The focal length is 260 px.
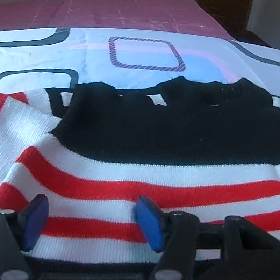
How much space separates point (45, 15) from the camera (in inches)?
50.58

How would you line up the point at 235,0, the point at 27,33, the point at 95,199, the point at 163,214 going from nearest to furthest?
the point at 163,214 < the point at 95,199 < the point at 27,33 < the point at 235,0

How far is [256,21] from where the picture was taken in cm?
292.3

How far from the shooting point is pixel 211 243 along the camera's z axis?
9.5 centimetres

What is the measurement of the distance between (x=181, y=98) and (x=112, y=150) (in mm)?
123

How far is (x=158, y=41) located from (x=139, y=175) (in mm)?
304

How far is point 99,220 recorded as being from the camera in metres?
0.149

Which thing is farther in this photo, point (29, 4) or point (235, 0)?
point (235, 0)

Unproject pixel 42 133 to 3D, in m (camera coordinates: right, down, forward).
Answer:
(-0.076, -0.006, 0.193)

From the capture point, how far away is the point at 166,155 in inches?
7.86

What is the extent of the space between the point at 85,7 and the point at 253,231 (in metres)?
1.487

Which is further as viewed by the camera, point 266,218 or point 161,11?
point 161,11

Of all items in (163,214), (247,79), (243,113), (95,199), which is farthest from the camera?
(247,79)

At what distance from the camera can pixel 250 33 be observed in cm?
305.1

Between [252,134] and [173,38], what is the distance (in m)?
0.263

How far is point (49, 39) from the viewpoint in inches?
14.64

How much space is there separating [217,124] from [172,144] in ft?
0.222

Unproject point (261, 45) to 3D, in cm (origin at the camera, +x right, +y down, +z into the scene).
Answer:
(156.5, -115.2, 283.6)

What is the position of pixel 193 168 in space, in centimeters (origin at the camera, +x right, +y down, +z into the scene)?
(4.1, 2.1, 19.3)

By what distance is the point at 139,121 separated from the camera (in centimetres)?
22.7

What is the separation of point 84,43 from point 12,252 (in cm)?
36.0

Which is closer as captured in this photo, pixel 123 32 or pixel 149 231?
pixel 149 231

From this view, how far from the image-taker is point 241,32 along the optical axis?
9.984 ft
